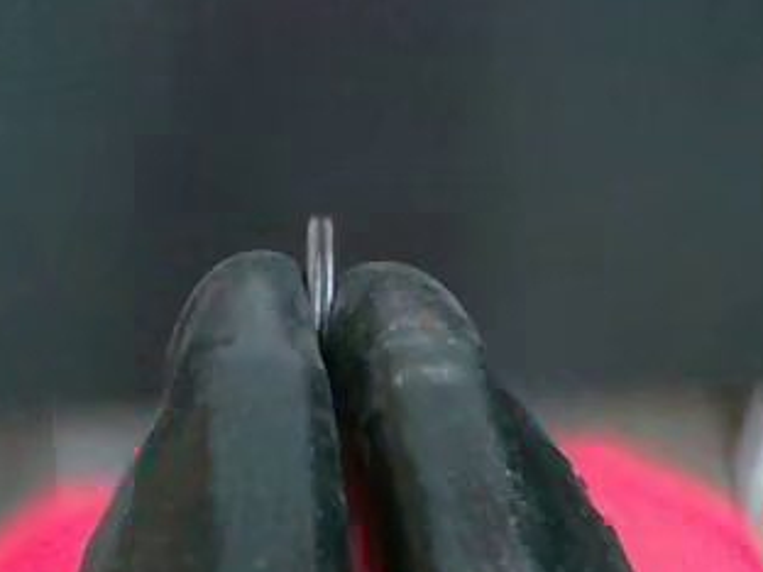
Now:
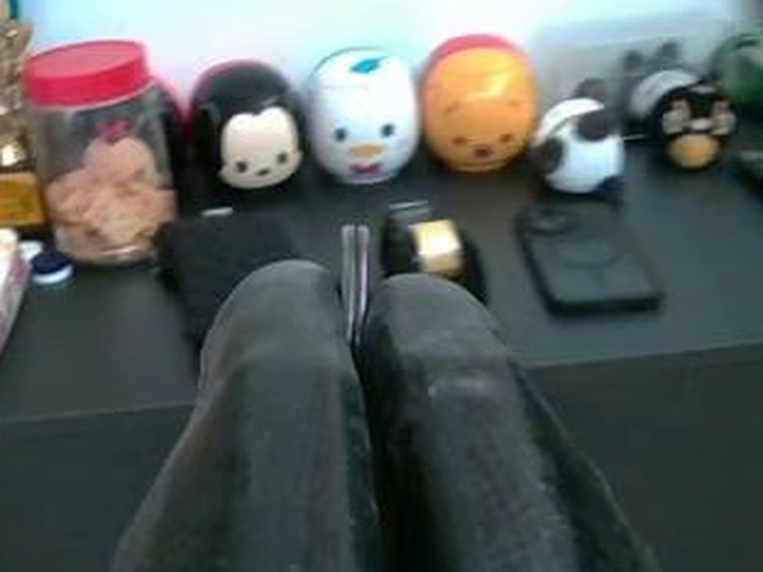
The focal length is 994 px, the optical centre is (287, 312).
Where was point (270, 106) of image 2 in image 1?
out of view
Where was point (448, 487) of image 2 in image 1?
on the gripper
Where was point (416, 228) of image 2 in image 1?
out of view
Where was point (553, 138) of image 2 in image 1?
out of view
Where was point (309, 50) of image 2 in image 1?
out of view
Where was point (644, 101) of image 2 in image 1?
out of view
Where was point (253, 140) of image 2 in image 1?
out of view
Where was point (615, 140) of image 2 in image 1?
out of view
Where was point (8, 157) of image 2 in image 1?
out of view
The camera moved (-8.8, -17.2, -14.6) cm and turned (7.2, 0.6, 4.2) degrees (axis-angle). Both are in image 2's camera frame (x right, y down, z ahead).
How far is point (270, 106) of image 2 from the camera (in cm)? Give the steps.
Same point in image 1: out of view, so can't triangulate
Depth by eye: about 86.6 cm
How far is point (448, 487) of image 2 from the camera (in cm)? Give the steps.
Same point in image 1: it moves with the camera, so can't triangulate
Depth by eye: about 6.2 cm
